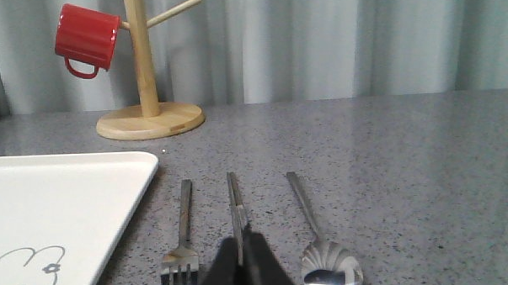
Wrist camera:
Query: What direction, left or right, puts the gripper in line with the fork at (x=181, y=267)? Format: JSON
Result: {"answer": "left"}
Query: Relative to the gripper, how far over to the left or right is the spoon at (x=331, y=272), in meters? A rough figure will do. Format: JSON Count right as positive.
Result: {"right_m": 0.05}
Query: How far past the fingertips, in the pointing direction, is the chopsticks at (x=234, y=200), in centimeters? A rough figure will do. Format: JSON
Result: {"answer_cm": 22}
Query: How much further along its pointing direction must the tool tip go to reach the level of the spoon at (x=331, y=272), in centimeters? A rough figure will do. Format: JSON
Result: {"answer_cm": 11}
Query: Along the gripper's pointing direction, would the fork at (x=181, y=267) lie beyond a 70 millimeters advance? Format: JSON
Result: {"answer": true}
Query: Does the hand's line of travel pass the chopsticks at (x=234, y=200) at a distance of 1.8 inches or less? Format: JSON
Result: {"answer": false}
